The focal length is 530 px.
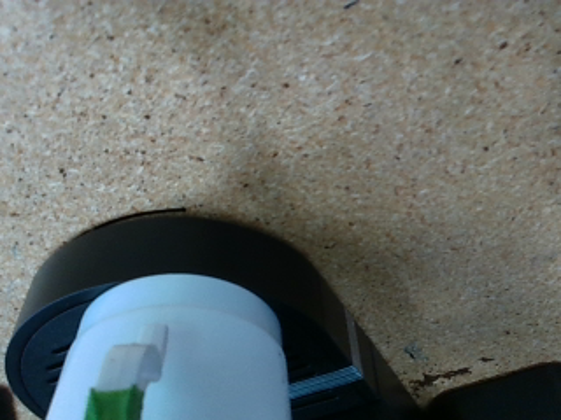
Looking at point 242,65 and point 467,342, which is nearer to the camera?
point 242,65

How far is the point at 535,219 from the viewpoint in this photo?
0.192 m

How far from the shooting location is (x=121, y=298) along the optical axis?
15.4cm

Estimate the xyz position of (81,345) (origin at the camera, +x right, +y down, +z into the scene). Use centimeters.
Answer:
(-5.7, 3.7, 14.8)

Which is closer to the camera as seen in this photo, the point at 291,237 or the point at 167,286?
the point at 167,286

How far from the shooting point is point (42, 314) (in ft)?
0.543

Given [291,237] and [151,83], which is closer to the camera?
[151,83]

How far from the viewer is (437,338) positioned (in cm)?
23.9

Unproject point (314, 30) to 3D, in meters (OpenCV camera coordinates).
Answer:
(0.007, -0.047, 0.140)

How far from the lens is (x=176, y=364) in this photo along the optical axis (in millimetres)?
136

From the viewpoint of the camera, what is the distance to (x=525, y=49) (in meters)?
0.147

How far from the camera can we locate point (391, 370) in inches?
9.84

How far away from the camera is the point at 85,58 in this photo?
14.2 centimetres

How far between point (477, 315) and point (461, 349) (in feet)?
0.083

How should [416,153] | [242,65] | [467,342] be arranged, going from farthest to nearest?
[467,342], [416,153], [242,65]

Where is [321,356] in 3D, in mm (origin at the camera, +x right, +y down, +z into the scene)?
(11, 52, 189)

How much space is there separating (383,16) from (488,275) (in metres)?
0.118

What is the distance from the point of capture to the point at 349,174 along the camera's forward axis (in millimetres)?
173

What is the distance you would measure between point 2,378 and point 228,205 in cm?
14.8

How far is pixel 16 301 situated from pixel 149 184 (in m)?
0.082

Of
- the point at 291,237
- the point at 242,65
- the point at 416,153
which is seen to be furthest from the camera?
the point at 291,237

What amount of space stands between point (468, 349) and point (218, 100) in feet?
0.551

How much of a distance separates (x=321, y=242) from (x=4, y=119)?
0.108 meters
